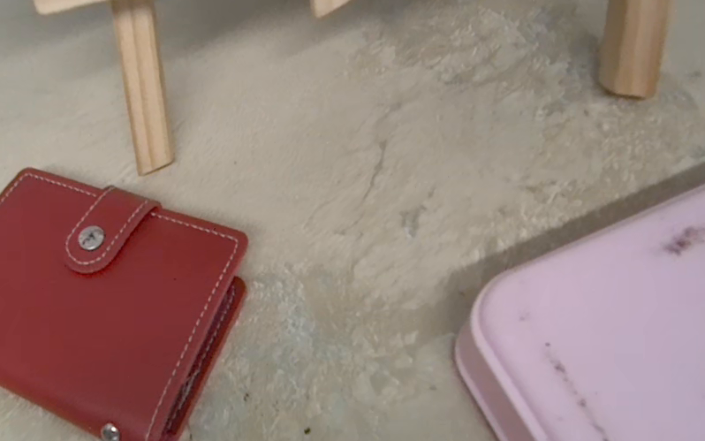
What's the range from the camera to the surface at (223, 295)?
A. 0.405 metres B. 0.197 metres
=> B
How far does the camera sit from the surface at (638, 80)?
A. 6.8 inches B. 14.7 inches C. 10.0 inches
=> C
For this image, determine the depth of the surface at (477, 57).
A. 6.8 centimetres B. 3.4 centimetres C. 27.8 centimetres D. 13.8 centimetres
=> C
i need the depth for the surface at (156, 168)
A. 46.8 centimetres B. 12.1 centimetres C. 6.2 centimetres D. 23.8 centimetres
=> D
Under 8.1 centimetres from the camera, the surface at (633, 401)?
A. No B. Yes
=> A
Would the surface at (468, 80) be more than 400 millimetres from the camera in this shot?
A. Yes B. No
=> B
